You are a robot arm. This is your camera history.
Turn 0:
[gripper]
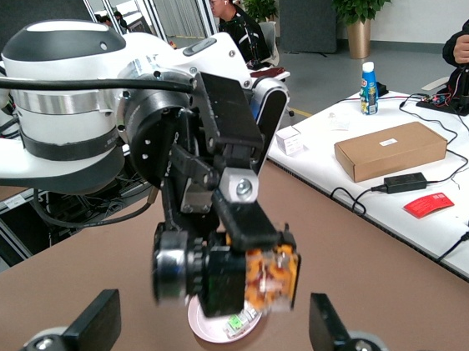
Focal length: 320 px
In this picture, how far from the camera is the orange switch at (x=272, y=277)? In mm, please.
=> Depth: 192 mm.
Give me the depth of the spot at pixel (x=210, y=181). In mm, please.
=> The spot at pixel (x=210, y=181) sits about 212 mm away.
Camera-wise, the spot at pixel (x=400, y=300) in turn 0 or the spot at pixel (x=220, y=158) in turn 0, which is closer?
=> The spot at pixel (x=220, y=158) in turn 0 is in front.
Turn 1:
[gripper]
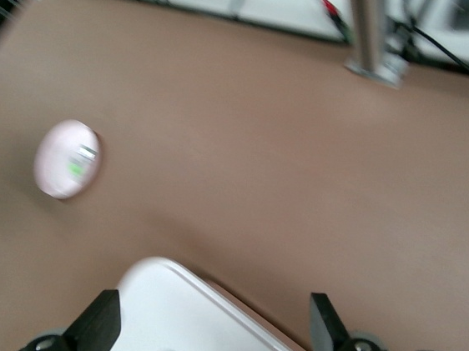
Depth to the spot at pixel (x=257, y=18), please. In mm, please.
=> Close to 672 mm.
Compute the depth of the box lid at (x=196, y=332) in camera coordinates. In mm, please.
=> Somewhere near 378 mm.
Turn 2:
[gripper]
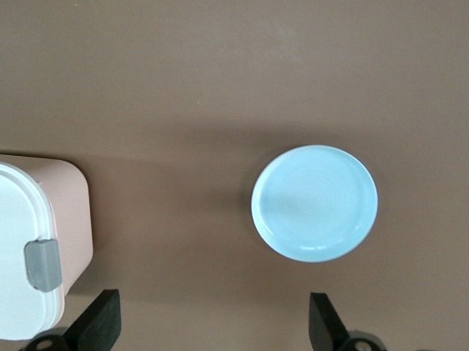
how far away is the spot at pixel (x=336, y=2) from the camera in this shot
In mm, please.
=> It's roughly 421 mm from the lens.
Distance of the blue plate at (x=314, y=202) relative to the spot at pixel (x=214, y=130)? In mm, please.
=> Around 187 mm.
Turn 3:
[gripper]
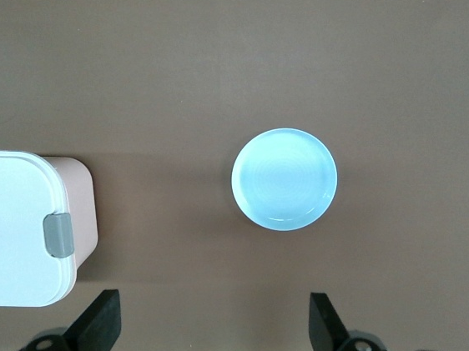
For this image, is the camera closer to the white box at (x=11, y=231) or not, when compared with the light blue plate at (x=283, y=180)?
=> Yes.
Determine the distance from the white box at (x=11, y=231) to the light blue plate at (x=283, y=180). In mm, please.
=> Best guess: 433 mm.
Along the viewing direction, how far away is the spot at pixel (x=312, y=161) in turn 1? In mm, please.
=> Around 528 mm.
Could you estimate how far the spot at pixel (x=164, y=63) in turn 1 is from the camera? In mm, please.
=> I'd estimate 754 mm.
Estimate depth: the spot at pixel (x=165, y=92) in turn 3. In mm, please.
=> The camera is 570 mm from the spot at pixel (x=165, y=92) in turn 3.
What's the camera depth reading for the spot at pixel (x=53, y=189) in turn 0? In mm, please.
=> Looks like 338 mm.
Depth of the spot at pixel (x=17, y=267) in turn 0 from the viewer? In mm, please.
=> I'd say 1138 mm.
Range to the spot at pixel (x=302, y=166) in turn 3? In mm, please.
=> Roughly 575 mm from the viewpoint.
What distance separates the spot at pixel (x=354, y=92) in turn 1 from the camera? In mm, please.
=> Looks like 533 mm.
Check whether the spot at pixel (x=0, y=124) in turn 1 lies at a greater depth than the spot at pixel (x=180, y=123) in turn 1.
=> Yes.
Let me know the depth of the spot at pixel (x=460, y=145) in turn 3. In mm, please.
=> Close to 552 mm.
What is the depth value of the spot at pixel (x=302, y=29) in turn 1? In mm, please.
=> Looks like 616 mm.
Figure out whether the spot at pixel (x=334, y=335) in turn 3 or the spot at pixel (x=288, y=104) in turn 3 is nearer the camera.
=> The nearer one is the spot at pixel (x=334, y=335) in turn 3.
